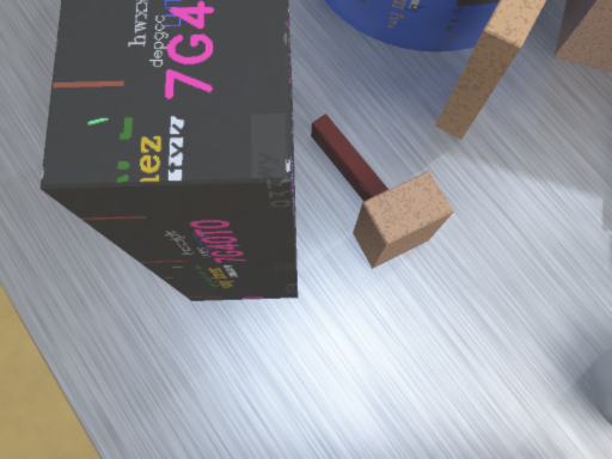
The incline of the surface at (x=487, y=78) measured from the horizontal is 90°.
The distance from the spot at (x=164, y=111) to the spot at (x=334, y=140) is 7 in.
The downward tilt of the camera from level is 74°.
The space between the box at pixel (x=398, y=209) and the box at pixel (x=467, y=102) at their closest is 2 in.
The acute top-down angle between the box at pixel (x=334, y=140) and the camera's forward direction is 37°.
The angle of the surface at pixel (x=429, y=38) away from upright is 10°.
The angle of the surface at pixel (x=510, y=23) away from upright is 90°.
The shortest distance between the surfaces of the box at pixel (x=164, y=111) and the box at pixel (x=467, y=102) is 3 in.
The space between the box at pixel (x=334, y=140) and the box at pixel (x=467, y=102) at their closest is 2 in.
